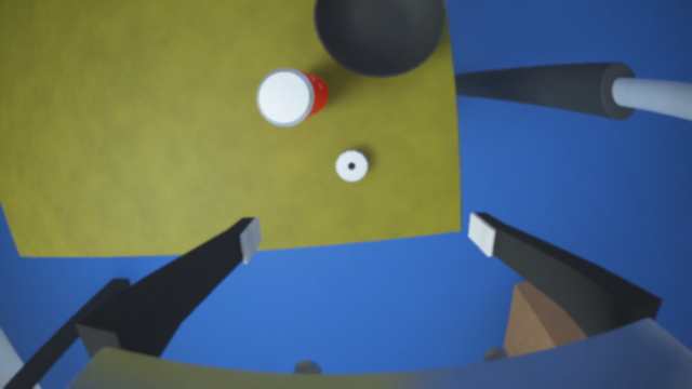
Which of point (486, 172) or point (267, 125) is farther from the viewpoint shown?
point (486, 172)

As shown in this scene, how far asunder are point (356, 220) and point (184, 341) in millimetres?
1887

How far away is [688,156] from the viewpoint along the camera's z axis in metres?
1.21

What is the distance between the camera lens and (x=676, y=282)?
1.49 metres

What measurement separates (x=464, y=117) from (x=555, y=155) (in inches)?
19.35

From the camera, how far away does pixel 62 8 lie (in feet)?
1.17

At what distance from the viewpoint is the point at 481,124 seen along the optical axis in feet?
4.15

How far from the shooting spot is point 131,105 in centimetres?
41.3

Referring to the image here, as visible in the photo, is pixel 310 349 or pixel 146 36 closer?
pixel 146 36

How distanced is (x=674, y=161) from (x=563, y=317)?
1.21 m

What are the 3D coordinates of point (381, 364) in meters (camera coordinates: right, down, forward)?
(0.202, 0.981, 1.707)

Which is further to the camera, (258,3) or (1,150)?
(1,150)

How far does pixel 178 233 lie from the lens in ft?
1.56

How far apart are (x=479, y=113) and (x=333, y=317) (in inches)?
47.13

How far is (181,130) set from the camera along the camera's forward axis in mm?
423

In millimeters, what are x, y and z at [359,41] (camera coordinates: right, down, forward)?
(17, -189, 374)

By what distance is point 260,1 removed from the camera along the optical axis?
1.195ft

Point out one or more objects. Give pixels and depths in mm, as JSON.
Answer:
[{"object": "can", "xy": [291, 96], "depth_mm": 274}, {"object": "bowl", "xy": [380, 34], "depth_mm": 370}, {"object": "gear", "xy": [351, 171], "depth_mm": 416}]
